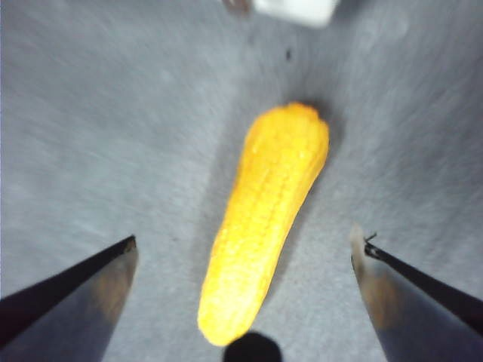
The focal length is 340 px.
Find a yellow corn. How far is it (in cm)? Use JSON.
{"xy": [284, 154], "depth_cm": 16.0}
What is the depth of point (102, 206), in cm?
21.4
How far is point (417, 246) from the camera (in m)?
0.184
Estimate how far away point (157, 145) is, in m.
0.206
